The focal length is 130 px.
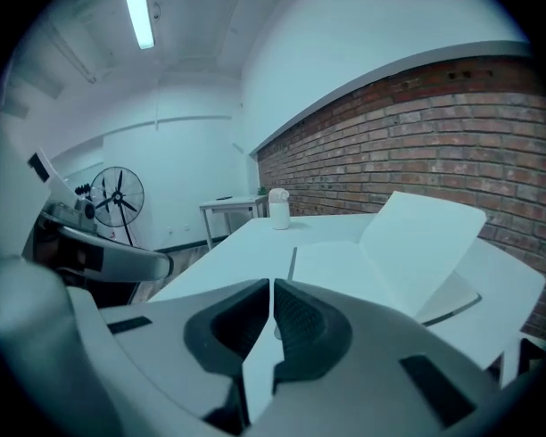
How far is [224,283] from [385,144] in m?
0.882

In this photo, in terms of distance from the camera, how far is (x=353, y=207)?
0.787m

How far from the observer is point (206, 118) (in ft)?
5.755

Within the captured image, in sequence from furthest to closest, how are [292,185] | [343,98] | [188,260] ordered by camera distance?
1. [188,260]
2. [292,185]
3. [343,98]

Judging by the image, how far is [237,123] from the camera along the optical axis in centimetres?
199.5

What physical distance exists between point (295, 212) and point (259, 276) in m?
1.223

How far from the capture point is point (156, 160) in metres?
1.566

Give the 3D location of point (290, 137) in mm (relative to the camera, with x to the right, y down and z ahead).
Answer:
(176, -820, 1231)

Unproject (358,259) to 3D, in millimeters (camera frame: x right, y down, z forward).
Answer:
(171, 82, 238)

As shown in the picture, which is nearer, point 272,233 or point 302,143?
point 272,233

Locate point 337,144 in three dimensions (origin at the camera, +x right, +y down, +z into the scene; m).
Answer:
(0.439, -0.498, 0.788)

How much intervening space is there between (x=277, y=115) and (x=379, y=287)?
4.767 ft

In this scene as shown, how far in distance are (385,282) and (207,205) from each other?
1.658 metres

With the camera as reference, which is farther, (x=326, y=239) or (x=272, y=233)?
(x=272, y=233)

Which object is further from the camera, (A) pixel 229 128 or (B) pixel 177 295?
(A) pixel 229 128

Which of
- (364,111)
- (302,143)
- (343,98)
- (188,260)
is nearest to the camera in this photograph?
(364,111)

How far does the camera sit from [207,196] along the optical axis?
2005mm

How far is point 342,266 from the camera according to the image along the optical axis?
0.749 feet

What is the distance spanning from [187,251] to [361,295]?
234.3cm

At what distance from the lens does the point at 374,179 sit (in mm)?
627

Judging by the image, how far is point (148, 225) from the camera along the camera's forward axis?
166.7 centimetres

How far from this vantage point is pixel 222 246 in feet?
1.188

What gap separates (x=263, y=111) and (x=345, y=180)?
1.288m
